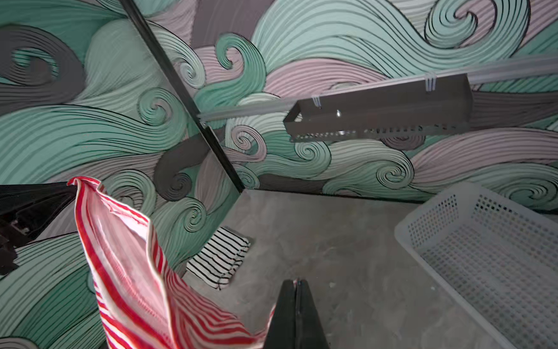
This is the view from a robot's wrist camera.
**Question:** How far into the scene is the white perforated basket at [496, 261], counting from the camera, in millimeters? Reply in plain English.
**Answer:** It's about 487 mm away.

**Question:** Distance of pixel [213, 37] from the lens, in millimeters? Reply in plain English.
**Answer:** Approximately 662 mm.

**Question:** I want to know how far pixel [39, 39] is from the camera. Answer in millimeters. Reply in plain English.
**Answer:** I'd estimate 567 mm.

**Question:** What's the additional depth of pixel [194, 148] compared with pixel [227, 59], in millimeters? Reply in plain English.
**Answer:** 234 mm behind.

